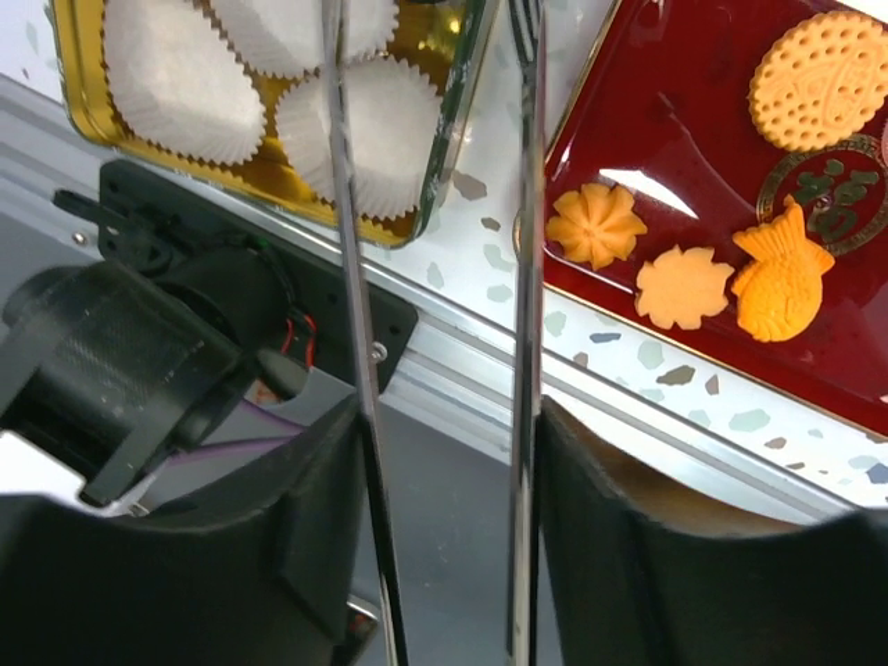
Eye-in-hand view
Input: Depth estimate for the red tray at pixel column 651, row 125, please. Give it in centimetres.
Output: 23.4
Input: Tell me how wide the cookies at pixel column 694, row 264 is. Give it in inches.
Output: 1.5
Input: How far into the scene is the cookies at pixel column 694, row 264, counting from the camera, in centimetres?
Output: 24.9
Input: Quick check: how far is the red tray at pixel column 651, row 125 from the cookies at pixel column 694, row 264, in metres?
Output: 0.065
